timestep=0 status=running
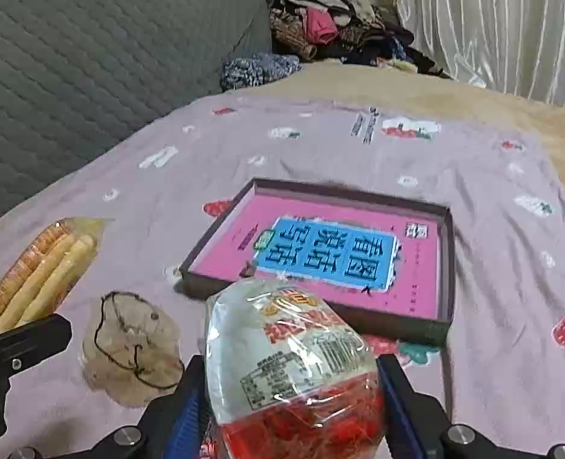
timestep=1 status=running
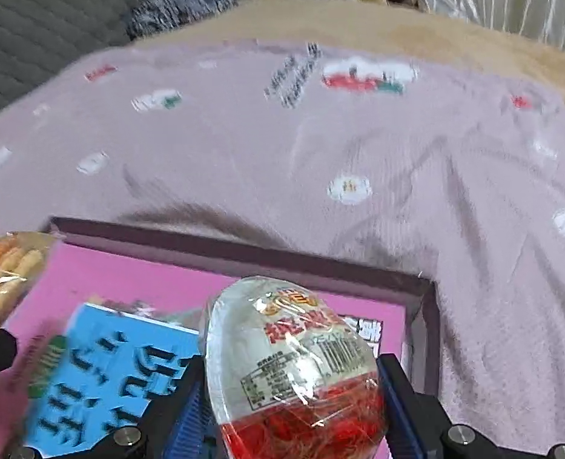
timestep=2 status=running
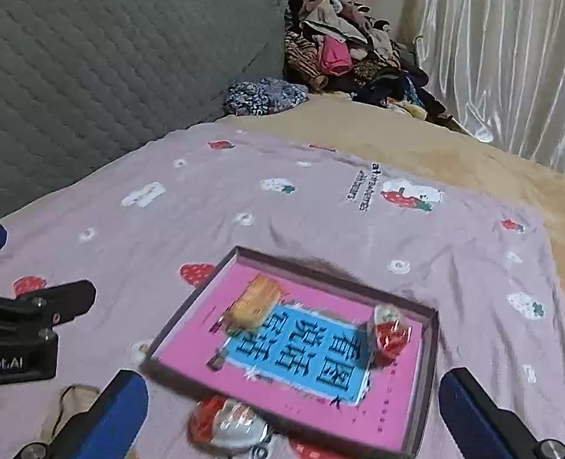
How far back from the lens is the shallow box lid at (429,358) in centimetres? Around 41.3 centimeters.
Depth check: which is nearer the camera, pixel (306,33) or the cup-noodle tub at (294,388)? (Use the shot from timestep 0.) Closer: the cup-noodle tub at (294,388)
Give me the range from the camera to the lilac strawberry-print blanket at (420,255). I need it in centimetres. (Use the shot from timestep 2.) The lilac strawberry-print blanket at (420,255) sits about 60.6 centimeters away.
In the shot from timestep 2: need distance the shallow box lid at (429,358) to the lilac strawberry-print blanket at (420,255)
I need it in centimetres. That's roughly 23.0 centimeters.
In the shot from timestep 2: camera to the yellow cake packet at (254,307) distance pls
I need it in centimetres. Around 45.2 centimeters.
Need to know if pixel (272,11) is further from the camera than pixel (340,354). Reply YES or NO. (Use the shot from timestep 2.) YES.
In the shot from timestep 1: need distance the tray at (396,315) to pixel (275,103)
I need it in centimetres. It comes to 31.3 centimeters.
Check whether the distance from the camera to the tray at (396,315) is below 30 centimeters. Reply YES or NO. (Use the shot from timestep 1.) YES.
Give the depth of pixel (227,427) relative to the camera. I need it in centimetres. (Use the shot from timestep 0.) 8.4 centimeters or so.
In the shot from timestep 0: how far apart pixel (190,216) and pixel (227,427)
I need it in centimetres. About 49.7 centimeters.
